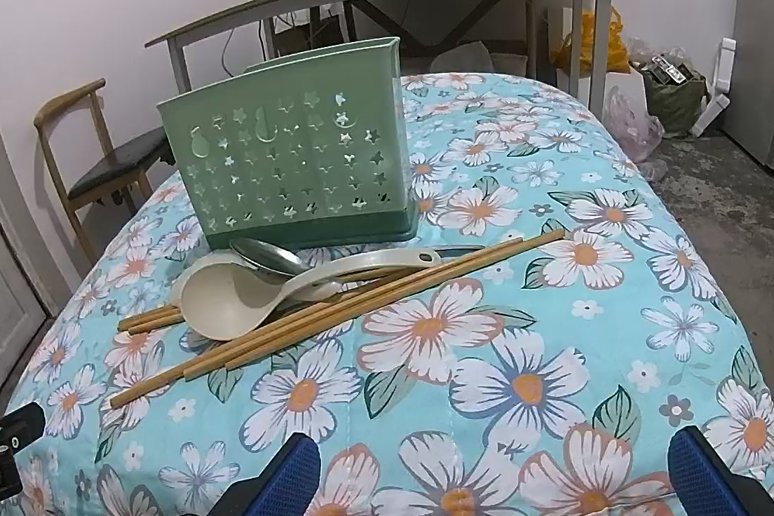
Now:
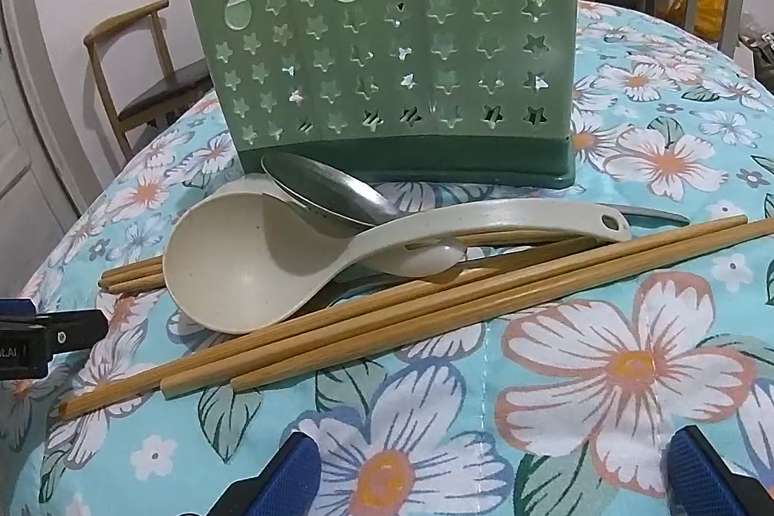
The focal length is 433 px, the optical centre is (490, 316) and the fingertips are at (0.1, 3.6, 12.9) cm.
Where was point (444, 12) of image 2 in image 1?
[322, 145]
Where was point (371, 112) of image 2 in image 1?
[288, 207]
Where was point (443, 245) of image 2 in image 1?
[331, 282]
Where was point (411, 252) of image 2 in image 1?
[315, 287]
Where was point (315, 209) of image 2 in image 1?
[262, 269]
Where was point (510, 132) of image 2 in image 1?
[369, 210]
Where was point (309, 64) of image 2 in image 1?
[248, 179]
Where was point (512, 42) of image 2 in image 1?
[363, 158]
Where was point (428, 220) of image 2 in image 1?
[323, 270]
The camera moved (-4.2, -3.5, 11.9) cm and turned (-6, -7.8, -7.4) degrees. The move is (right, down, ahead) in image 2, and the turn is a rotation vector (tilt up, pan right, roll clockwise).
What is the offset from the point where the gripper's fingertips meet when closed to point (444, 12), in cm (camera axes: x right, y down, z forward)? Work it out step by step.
Same point in image 1: (322, 145)
Lens distortion: too large to triangulate
Estimated depth ≈ 14.0 cm
Right of the camera ≈ -1.8 cm
Down from the camera ≈ -12.1 cm
From the fingertips = (right, down, depth) - fingertips = (-1.8, -12.1, 14.0) - (0.1, 3.6, 12.9) = (-1.9, -15.7, 1.1) cm
If I closed now, would that point be between the fingertips? no
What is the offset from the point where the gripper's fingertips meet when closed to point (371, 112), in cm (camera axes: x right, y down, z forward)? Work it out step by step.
Same point in image 1: (288, 207)
Lens distortion: large, but it has little effect on this depth
Without the rotation = (288, 207) rotated by (6, 7.8, 7.4) degrees = (368, 143)
Disparity in y = 143 - 112 = 31 px
Pixels from centre = 143 - 316 = -173 px
Depth = (focal length * move down - pixels from centre * move ahead) / disparity = (433 * (-3.5) - (-173) * 11.9) / 31 = (-1515.5 - (-2058.7)) / 31 = 543.2 / 31 = 17.5 cm
Right of the camera ≈ -5.3 cm
Down from the camera ≈ -9.3 cm
From the fingertips = (right, down, depth) - fingertips = (-5.3, -9.3, 17.5) - (0.1, 3.6, 12.9) = (-5.4, -12.9, 4.6) cm
If I closed now, would that point be between the fingertips? no
